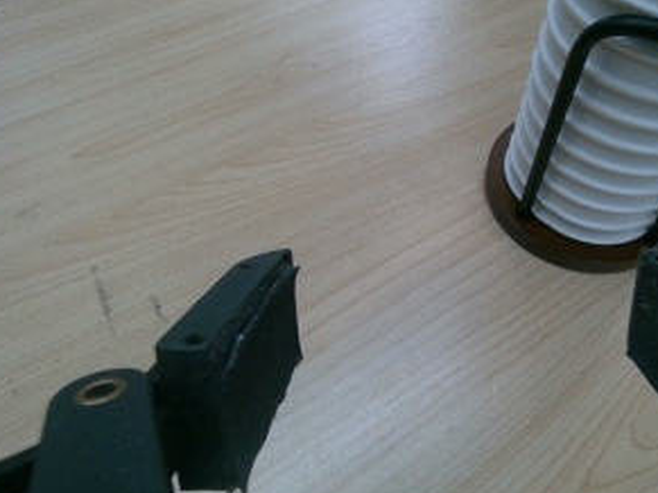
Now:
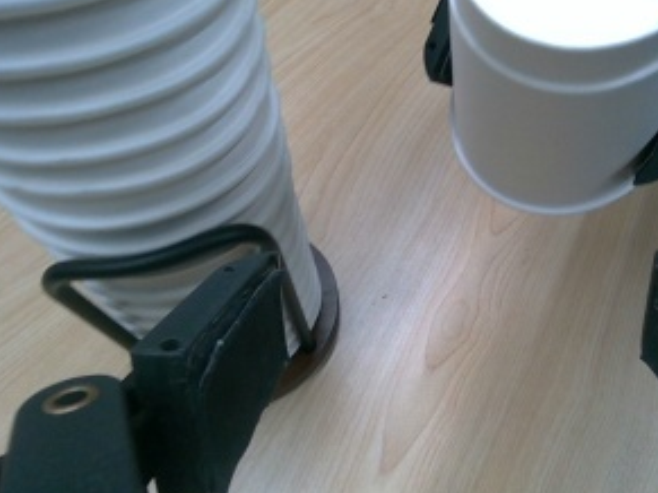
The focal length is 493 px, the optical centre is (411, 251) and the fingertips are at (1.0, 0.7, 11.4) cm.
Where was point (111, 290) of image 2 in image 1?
[606, 71]
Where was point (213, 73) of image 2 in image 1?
out of view
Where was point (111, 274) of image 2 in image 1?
out of view
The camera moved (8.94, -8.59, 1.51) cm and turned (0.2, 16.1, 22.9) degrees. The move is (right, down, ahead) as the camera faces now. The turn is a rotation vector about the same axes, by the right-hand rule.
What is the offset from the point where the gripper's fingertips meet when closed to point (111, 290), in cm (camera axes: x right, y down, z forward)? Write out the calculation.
Same point in image 1: (606, 71)
Lens distortion: small
Without the rotation = (606, 71) rotated by (-0.2, -16.1, -22.9) degrees = (383, 49)
Shift in x = 383 − 111 = 272 px
Pixels from centre = 383 − 411 = -28 px
Depth = (focal length × move right − pixels from centre × move ahead) ÷ shift = (493 × 8.94 − (-28) × 1.51) ÷ 272 = (4407.42 − (-42.28)) ÷ 272 = 4449.7 ÷ 272 = 16.4 cm
Right of the camera = (x − centre x) × depth ÷ focal length = (111 − 411) × 16.4 ÷ 493 = -10.0 cm
Down from the camera = (y − centre y) × depth ÷ focal length = (290 − 251) × 16.4 ÷ 493 = 1.3 cm
Offset = (right, down, depth) − fingertips = (-10.0, 1.3, 16.4) − (1.0, 0.7, 11.4) = (-11.0, 0.6, 5.0) cm
Between the fingers? no
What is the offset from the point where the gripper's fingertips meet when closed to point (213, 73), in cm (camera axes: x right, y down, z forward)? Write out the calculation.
Same point in image 1: out of view, so can't triangulate
Depth ≈ 12.0 cm
Right of the camera = (x − centre x) × depth ÷ focal length = (213 − 411) × 12.0 ÷ 493 = -4.8 cm
Down from the camera = (y − centre y) × depth ÷ focal length = (73 − 251) × 12.0 ÷ 493 = -4.3 cm
Offset = (right, down, depth) − fingertips = (-4.8, -4.3, 12.0) − (1.0, 0.7, 11.4) = (-5.8, -5.0, 0.6) cm
Between the fingers? no
